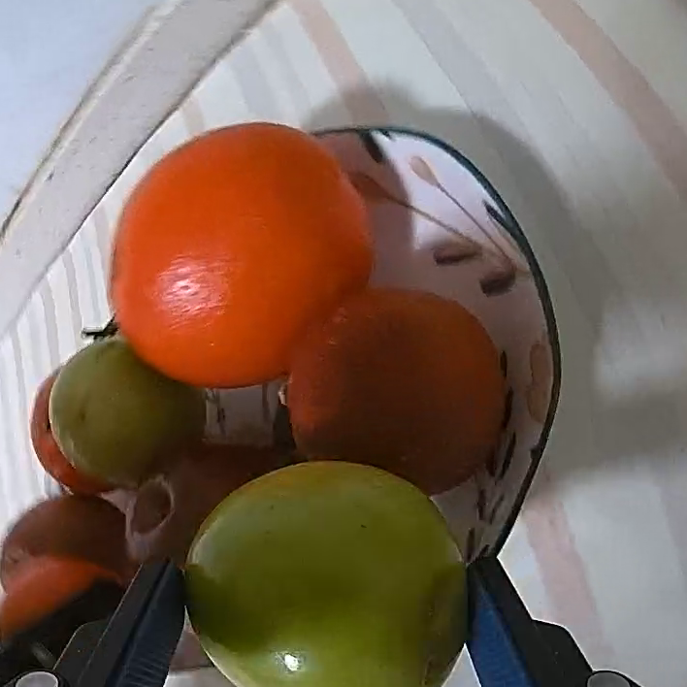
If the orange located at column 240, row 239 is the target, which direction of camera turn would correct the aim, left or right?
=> Left.
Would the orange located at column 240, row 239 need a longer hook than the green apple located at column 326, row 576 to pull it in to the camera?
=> Yes.
